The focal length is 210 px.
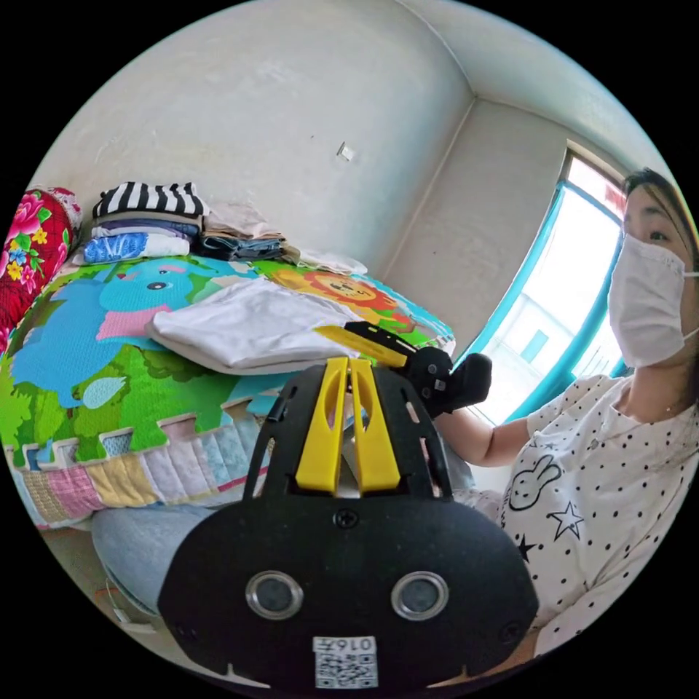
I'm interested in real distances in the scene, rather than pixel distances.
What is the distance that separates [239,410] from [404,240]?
2287 millimetres

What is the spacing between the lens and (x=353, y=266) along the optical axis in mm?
1106

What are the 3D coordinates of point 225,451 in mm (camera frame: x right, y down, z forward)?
(-168, 125, 223)

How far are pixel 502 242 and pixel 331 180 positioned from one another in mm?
1536

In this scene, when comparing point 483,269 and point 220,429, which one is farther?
point 483,269

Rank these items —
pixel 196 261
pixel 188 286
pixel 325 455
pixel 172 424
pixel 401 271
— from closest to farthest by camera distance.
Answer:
pixel 325 455 → pixel 172 424 → pixel 188 286 → pixel 196 261 → pixel 401 271

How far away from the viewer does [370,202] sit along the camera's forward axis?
137.2cm

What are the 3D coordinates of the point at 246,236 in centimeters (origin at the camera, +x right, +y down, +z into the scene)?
(-41.1, -46.6, 65.3)

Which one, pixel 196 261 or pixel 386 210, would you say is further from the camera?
pixel 386 210

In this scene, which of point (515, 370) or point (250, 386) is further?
point (515, 370)

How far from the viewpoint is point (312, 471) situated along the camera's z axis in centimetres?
6.3

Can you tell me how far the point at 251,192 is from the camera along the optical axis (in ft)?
2.686

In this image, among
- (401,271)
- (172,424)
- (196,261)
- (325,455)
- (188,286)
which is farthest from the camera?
(401,271)

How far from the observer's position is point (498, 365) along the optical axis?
1766 mm

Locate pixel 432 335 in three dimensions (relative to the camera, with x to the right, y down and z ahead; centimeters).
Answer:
(31.9, -8.5, 77.8)

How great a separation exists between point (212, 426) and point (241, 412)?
0.046 m

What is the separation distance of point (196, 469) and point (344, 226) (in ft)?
5.457

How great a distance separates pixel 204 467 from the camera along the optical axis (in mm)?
198

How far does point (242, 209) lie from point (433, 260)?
1744 millimetres

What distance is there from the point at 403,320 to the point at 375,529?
2.537ft

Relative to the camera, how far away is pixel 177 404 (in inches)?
7.85

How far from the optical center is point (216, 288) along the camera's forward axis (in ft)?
1.506

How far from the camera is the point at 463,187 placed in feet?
4.724
